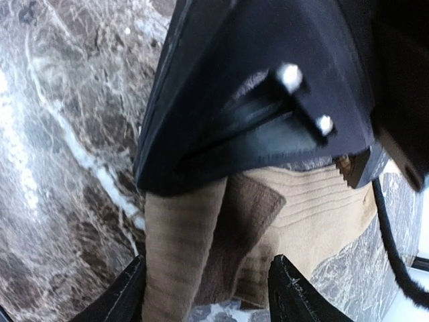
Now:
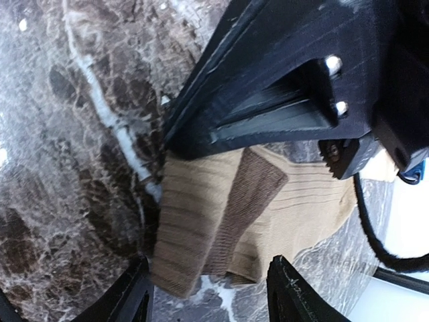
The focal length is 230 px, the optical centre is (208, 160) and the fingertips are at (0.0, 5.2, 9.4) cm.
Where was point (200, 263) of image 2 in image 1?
[192, 292]
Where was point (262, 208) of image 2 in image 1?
[258, 236]
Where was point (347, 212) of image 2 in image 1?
[372, 211]
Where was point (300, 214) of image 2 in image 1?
[316, 225]
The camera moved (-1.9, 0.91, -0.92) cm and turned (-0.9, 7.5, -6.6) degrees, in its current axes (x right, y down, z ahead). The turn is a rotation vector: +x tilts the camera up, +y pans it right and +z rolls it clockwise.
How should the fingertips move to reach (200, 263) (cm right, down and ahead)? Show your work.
In image 1: (192, 292)
Lens distortion: large, but it mostly cancels out here
Corrected for the turn = (192, 292) rotated by (0.9, -7.5, 6.6) degrees = (146, 286)
Shift in x = 146 - 200 = -54 px
Pixels from centre = 146 - 208 = -62 px
Depth = (focal length * move right - pixels from centre * move ahead) / shift = (230 * (-1.9) - (-62) * (-0.92)) / (-54) = (-437 - 57.04) / (-54) = -494.04 / (-54) = 9.1 cm
Right of the camera ~ -0.4 cm
Down from the camera ~ 4.4 cm
Offset = (right, down, depth) - fingertips = (-0.4, 4.4, 9.1) - (0.0, 5.2, 9.4) = (-0.4, -0.8, -0.3) cm
Between the fingers? yes
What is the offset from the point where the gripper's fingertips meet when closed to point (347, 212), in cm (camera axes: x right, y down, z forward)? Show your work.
In image 1: (372, 211)
Lens distortion: too large to triangulate
Depth ~ 21.7 cm
Right of the camera ~ 15.3 cm
Down from the camera ~ 5.8 cm
Offset = (right, down, depth) - fingertips = (15.3, 5.8, 21.7) - (0.0, 5.2, 9.4) = (15.3, 0.6, 12.3) cm
Between the fingers? no
